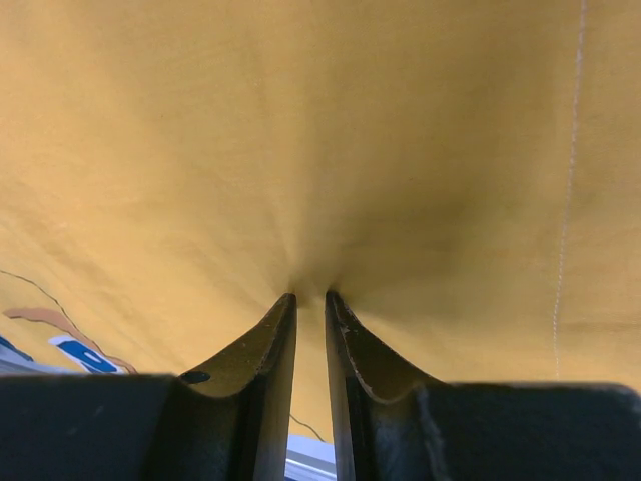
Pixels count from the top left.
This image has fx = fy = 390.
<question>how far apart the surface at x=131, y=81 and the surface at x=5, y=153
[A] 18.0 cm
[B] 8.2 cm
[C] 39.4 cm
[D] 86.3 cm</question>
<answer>[B] 8.2 cm</answer>
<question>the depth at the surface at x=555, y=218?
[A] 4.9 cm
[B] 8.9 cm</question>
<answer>[B] 8.9 cm</answer>
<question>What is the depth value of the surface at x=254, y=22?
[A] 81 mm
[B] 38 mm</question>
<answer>[A] 81 mm</answer>
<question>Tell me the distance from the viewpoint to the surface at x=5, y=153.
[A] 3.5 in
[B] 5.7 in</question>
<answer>[B] 5.7 in</answer>
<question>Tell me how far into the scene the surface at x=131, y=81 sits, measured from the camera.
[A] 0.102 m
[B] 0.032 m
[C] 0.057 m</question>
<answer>[A] 0.102 m</answer>
